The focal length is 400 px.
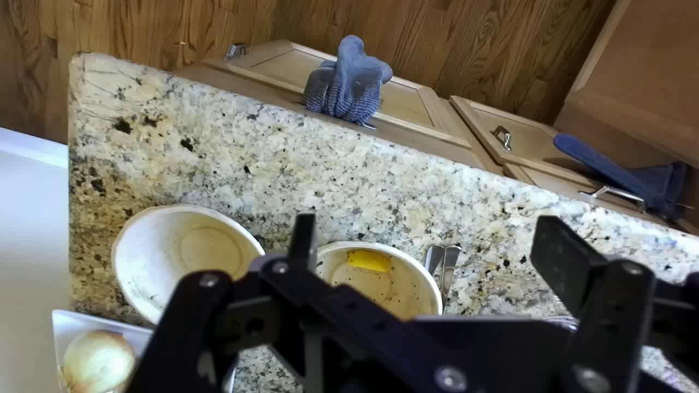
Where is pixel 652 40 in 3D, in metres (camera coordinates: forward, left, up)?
(0.955, -0.716, 0.375)

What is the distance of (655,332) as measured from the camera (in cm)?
11.6

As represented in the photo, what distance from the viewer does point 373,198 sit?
50.5 centimetres

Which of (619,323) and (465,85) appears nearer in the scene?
(619,323)

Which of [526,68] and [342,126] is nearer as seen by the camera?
[342,126]

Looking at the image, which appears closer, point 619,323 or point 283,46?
point 619,323

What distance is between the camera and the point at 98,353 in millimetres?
553

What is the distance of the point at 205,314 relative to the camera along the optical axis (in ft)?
0.310

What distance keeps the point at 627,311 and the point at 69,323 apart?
0.708m

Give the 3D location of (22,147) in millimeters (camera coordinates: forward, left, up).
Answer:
(1418, 1167, 178)

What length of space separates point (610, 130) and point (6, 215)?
5.158ft

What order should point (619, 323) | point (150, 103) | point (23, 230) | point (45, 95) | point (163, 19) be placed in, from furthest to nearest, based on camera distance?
point (45, 95) → point (163, 19) → point (23, 230) → point (150, 103) → point (619, 323)

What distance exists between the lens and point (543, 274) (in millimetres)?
154

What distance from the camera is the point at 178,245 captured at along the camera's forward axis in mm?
538

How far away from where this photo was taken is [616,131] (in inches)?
37.74

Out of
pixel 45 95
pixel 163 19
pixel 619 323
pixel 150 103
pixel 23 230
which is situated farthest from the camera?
pixel 45 95

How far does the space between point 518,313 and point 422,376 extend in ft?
1.816

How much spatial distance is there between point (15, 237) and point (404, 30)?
124.5 cm

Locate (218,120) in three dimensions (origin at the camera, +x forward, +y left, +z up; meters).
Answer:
(0.479, 0.160, 0.092)

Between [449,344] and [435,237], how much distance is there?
0.441 meters

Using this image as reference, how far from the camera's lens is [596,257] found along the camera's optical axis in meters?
0.127

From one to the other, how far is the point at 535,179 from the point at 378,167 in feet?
1.025

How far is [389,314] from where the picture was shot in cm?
8.9
